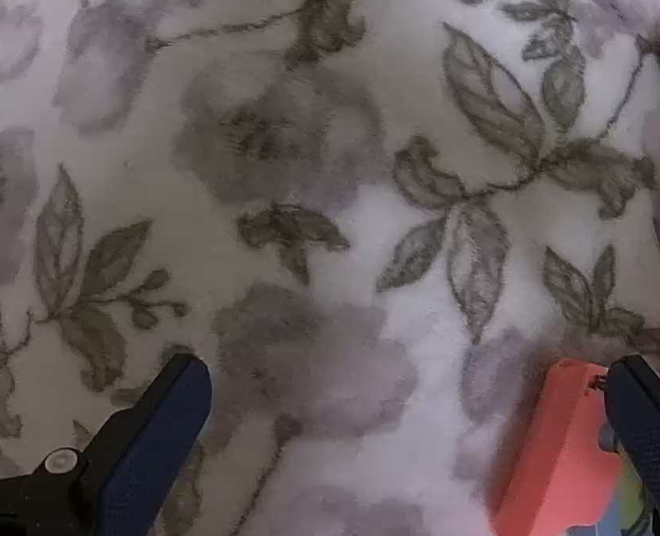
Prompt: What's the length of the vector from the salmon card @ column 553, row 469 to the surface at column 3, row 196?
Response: approximately 22.2 cm

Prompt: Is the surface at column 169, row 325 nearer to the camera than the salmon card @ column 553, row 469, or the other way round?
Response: the salmon card @ column 553, row 469

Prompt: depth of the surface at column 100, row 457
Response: approximately 7.7 cm

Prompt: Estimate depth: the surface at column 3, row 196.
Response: approximately 16.6 cm

